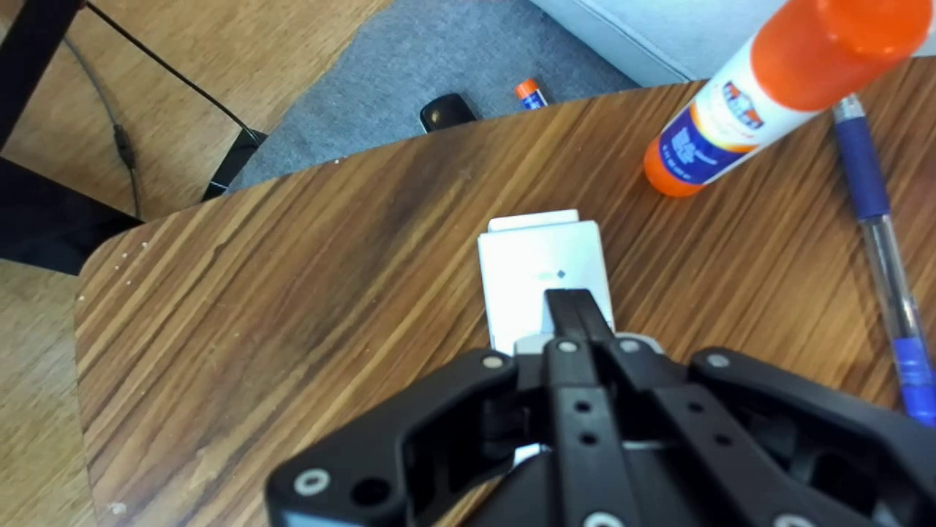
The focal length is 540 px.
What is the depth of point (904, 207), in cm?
21.2
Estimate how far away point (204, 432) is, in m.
0.19
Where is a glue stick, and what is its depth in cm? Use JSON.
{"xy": [830, 42], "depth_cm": 11.4}
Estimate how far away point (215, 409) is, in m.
0.19
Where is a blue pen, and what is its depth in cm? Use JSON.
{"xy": [859, 158], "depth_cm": 20.7}
